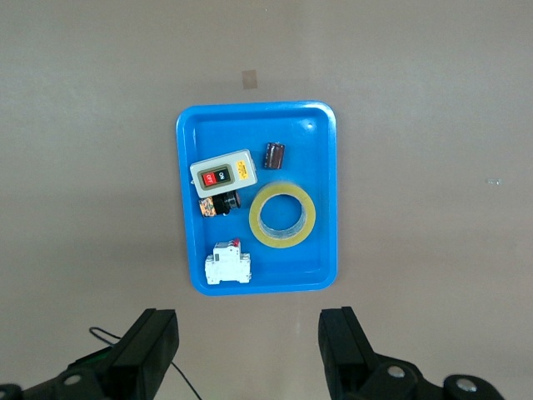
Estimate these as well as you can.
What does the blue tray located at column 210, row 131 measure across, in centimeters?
26.3 centimeters
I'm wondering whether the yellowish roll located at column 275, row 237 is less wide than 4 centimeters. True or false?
false
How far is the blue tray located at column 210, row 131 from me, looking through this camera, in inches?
21.8 inches
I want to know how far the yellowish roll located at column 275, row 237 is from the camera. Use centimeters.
55.1 centimeters
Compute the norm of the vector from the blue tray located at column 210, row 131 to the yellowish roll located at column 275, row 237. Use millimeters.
214 millimeters
